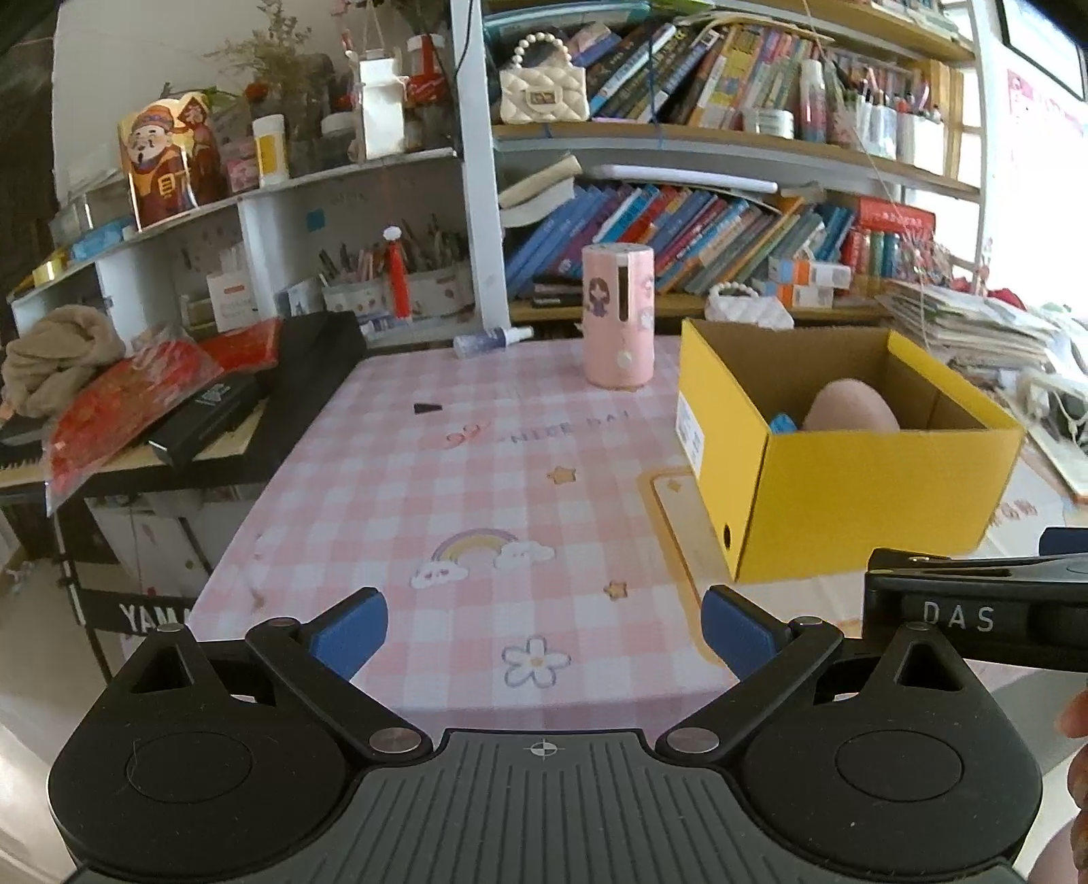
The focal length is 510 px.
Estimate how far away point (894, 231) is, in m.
0.754
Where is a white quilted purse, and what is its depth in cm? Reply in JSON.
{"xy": [549, 93], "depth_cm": 57.3}
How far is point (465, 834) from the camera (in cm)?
4.4
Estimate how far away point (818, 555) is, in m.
0.315
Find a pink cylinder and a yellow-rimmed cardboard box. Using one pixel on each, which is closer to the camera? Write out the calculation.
Pink cylinder: pixel (617, 271), depth: about 52.5 cm
Yellow-rimmed cardboard box: pixel (795, 504), depth: about 29.0 cm
Compare the depths: 29.0 < 52.5
Closer to the camera: yellow-rimmed cardboard box
